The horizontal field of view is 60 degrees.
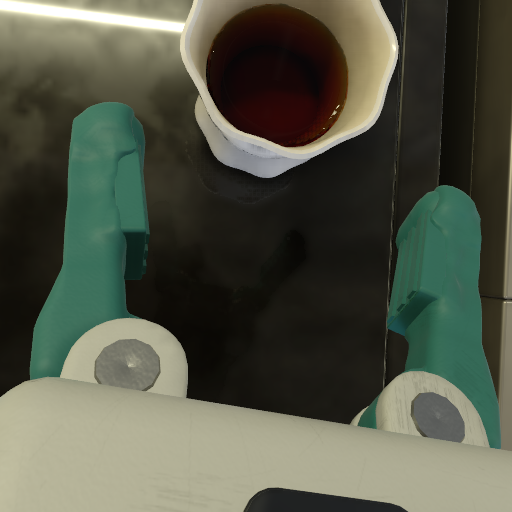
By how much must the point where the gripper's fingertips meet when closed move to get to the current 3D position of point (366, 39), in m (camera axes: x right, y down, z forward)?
(0.031, -0.053, 0.031)

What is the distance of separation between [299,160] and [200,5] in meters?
0.080

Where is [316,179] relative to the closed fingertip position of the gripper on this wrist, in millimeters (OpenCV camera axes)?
(21, -14, 83)

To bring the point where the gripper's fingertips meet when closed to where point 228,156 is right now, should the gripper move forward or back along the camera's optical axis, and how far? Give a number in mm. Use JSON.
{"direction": "forward", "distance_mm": 70}

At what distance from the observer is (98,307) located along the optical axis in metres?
0.073

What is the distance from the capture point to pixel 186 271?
19.6cm

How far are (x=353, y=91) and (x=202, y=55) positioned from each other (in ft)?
0.182

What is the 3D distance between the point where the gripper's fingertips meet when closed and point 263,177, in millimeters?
79

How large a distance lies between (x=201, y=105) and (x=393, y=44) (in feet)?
0.270

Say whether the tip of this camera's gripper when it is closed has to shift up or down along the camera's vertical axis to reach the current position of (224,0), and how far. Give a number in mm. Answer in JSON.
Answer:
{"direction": "up", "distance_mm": 64}

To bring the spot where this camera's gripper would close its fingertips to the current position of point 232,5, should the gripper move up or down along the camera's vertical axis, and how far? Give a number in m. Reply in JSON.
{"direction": "up", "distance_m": 0.066}

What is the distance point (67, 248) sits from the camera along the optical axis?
0.079 meters

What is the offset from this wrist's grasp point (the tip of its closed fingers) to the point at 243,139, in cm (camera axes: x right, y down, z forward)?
(-1.1, -1.5, 1.6)

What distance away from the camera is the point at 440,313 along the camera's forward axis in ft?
0.302

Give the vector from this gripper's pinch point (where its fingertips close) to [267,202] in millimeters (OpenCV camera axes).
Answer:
(-2, -3, 80)

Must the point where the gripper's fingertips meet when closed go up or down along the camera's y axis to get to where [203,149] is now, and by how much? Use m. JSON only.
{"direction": "up", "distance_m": 0.026}

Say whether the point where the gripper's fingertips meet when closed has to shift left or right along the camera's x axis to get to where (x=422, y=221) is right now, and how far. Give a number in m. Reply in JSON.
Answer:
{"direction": "right", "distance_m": 0.035}

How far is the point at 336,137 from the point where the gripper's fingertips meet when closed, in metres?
0.032

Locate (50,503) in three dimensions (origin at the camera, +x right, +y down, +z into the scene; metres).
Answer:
(-0.018, 0.022, 0.039)

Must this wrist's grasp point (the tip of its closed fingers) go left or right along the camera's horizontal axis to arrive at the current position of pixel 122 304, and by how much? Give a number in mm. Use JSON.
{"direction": "left", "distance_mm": 30}
